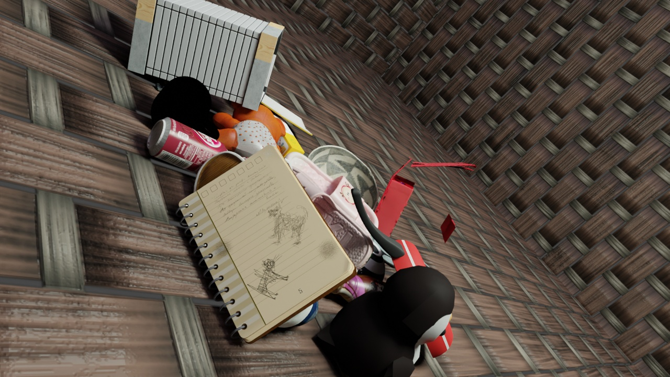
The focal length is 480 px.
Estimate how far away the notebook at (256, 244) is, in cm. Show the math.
Edge pixels: (215, 178), (302, 309)
Real size across the view ≈ 20.2 cm
Size in the image = sqrt((302 - 215)^2 + (309 - 178)^2) = 157 px
Depth = focal length * real size / size in the image = 480 * 20.2 / 157 = 61.8 cm
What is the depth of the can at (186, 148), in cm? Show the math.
Edge pixels: (158, 120), (224, 151)
Real size across the view ≈ 11.4 cm
Size in the image = sqrt((224 - 158)^2 + (151 - 120)^2) = 73 px
Depth = focal length * real size / size in the image = 480 * 11.4 / 73 = 75.0 cm
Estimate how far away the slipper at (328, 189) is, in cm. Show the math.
Edge pixels: (285, 160), (378, 222)
Real size across the view ≈ 21.2 cm
Size in the image = sqrt((378 - 285)^2 + (222 - 160)^2) = 112 px
Depth = focal length * real size / size in the image = 480 * 21.2 / 112 = 90.9 cm
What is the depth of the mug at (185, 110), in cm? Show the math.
Edge pixels: (150, 114), (213, 114)
Real size across the view ≈ 10.7 cm
Size in the image = 213 - 150 = 63 px
Depth = focal length * real size / size in the image = 480 * 10.7 / 63 = 81.5 cm
